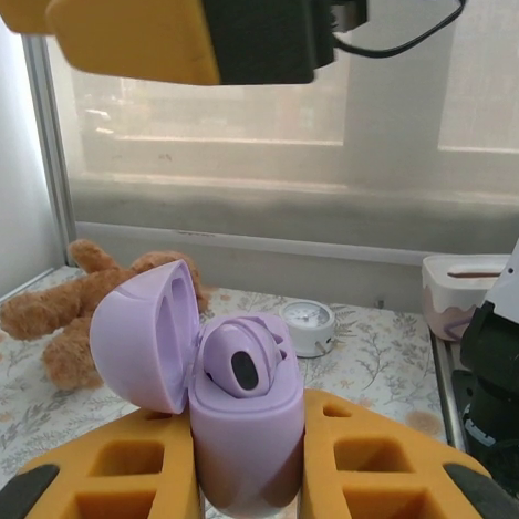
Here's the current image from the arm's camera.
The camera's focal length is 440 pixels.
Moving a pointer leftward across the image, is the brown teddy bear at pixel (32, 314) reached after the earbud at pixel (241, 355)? yes
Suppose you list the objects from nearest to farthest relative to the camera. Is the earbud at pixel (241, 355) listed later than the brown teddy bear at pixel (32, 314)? no
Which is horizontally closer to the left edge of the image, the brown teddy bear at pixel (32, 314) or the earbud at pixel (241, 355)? the brown teddy bear
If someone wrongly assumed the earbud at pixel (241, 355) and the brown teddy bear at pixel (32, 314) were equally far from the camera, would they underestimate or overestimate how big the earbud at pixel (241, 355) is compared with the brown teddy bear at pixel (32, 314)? overestimate
